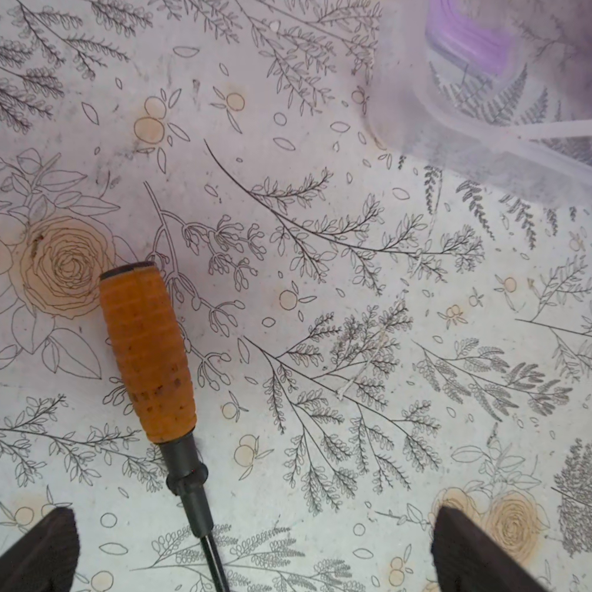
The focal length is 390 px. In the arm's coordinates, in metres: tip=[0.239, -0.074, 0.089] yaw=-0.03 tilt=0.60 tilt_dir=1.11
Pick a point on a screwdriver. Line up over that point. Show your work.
Screwdriver: pixel (142, 327)
Going straight down, the gripper lands at: (200, 440)
Offset right in the image ≈ -0.025 m
Offset up in the image ≈ 0.046 m
Image right, in the arm's axes = (cos(yaw), sin(yaw)) = (cos(-0.03), sin(-0.03)) = (1.000, -0.030)
Image up, in the arm's axes = (-sin(yaw), cos(yaw)) = (0.030, 1.000)
Move = offset right × image right + offset up × image up = -0.025 × (1.000, -0.030) + 0.046 × (0.030, 1.000) = (-0.024, 0.047) m
New position = tip + move = (0.239, -0.074) + (-0.024, 0.047) = (0.215, -0.027) m
Distance to move = √((-0.024)² + 0.047²) = 0.053 m
Lined up before the move (within 0.02 m)? 0.053 ≥ 0.02, so no
